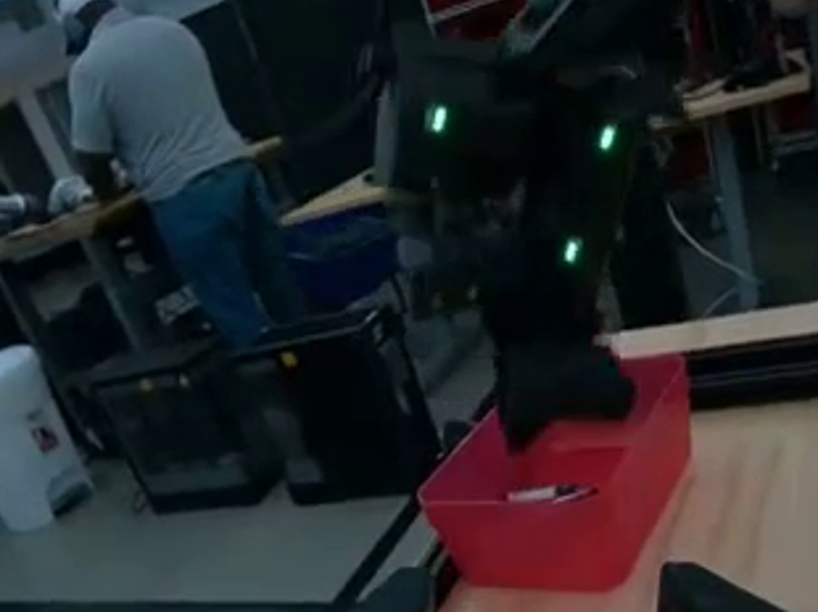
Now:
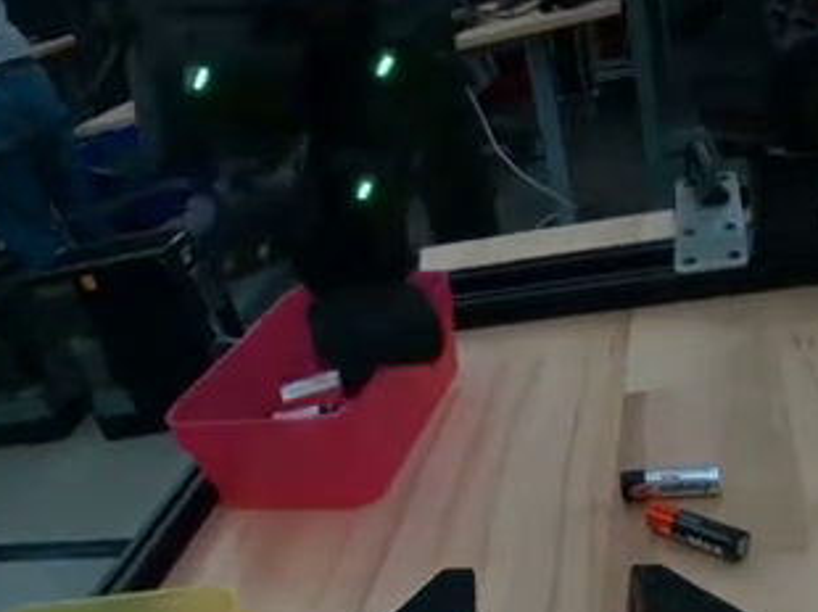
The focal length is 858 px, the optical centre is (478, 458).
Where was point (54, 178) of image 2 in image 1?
[261, 264]
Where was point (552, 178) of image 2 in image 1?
[733, 253]
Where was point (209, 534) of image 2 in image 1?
[451, 610]
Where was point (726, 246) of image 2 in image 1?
out of view
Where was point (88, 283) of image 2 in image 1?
[288, 359]
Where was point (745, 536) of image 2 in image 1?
out of view
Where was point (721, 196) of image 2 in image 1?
out of view
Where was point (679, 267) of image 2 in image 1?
out of view
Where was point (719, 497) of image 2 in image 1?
out of view
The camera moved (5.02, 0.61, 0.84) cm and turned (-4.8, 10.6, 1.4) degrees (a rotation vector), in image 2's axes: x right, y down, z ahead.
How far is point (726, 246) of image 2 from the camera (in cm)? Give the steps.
In image 1: out of view, so can't triangulate
Depth by eye: about 60.6 cm
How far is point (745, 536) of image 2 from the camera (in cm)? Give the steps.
In image 1: out of view, so can't triangulate
Depth by eye: about 38.1 cm
